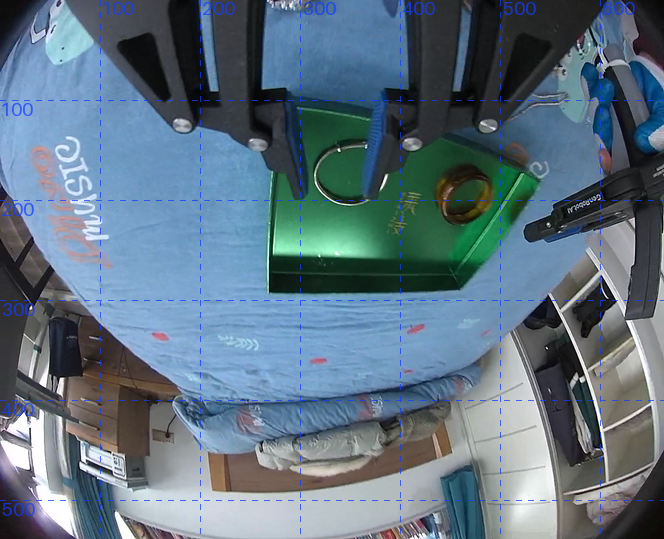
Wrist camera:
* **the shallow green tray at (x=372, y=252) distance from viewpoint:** 0.324 m
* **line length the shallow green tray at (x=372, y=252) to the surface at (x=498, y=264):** 0.275 m
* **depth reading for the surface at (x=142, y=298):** 0.326 m
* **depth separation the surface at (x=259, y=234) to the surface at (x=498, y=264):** 0.135 m
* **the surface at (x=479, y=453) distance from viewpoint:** 1.215 m
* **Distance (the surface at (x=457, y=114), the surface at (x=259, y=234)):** 0.244 m
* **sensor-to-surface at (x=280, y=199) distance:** 0.243 m
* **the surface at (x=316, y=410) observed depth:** 0.970 m
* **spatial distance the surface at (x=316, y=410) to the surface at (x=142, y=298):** 0.907 m
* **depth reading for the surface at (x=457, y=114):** 0.066 m
